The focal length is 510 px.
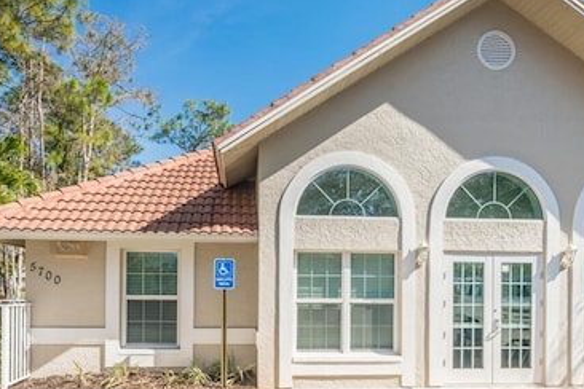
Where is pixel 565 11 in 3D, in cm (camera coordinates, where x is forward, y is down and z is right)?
(891, -316, 470)

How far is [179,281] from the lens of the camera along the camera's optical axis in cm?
983

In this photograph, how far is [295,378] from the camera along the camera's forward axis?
29.9 feet

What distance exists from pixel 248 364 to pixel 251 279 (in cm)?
160

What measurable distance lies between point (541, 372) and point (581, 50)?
5.97 m

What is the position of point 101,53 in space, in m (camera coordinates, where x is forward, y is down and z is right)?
(23.55, -6.75, -9.14)

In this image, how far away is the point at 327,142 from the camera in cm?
922

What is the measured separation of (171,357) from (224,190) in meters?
3.46

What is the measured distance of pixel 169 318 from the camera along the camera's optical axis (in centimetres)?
990

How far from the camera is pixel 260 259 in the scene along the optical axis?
9.05 meters

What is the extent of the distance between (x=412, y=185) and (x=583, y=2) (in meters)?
4.14

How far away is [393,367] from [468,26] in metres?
6.38

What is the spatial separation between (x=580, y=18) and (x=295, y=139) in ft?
17.3

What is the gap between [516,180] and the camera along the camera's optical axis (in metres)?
9.67

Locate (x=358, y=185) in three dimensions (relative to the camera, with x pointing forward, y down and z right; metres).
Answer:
(9.36, -0.16, 1.20)

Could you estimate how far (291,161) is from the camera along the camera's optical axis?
916 centimetres

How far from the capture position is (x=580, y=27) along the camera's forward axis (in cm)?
905

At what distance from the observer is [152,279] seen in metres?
9.89
